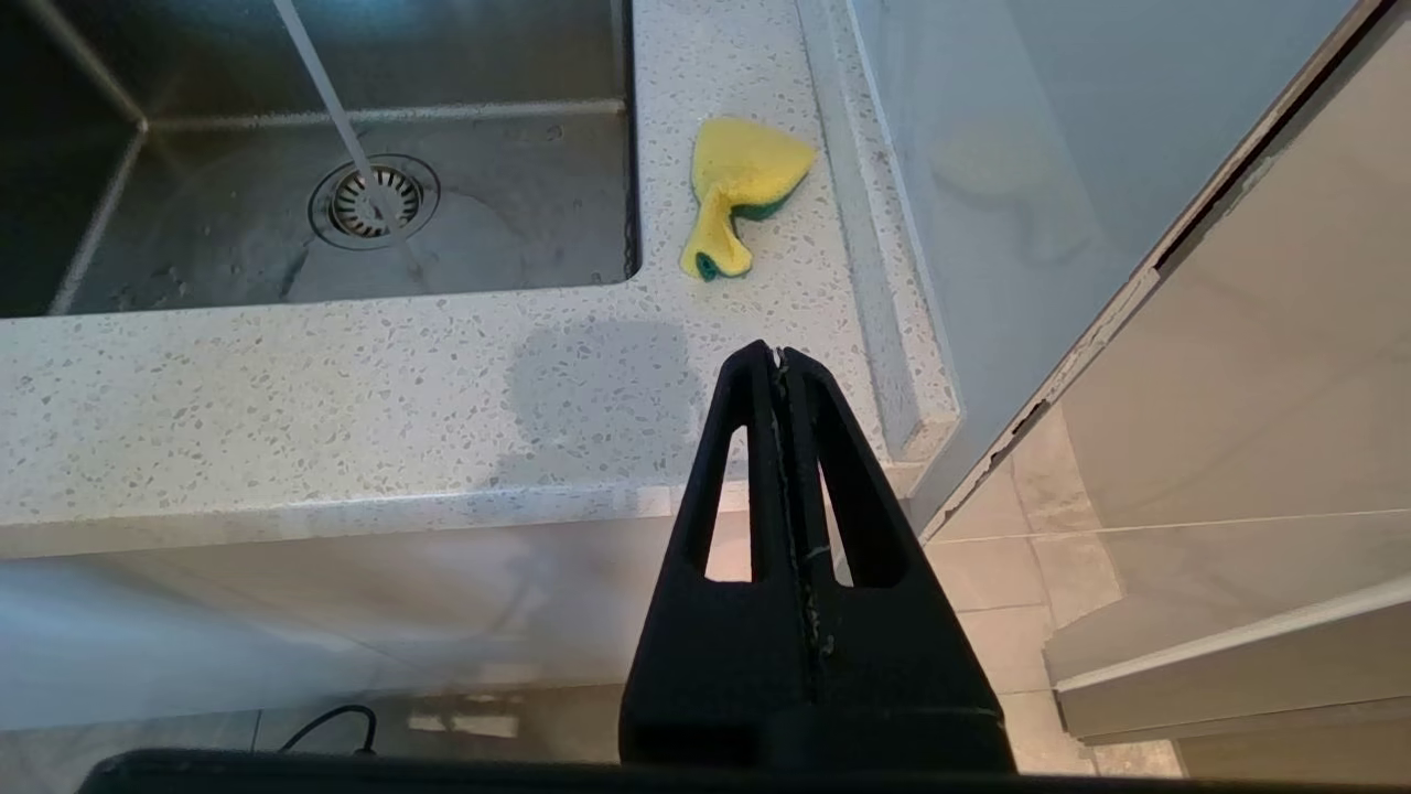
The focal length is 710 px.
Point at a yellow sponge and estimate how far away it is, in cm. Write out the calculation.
Pixel: (752, 161)
Opposite edges: (711, 279), (763, 126)
Span in the image = √((763 - 711)² + (279 - 126)²) = 162 px
Actual span ≈ 7.7 cm
Distance = focal length × actual span / span in the image = 710 × 7.7 / 162 = 33.7 cm
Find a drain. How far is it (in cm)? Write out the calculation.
Pixel: (349, 224)
Opposite edges: (309, 220), (439, 185)
Span in the image = √((439 - 309)² + (220 - 185)²) = 135 px
Actual span ≈ 11.4 cm
Distance = focal length × actual span / span in the image = 710 × 11.4 / 135 = 60.0 cm
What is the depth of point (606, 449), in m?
0.297
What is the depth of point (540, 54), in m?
0.622
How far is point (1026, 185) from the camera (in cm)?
20.0
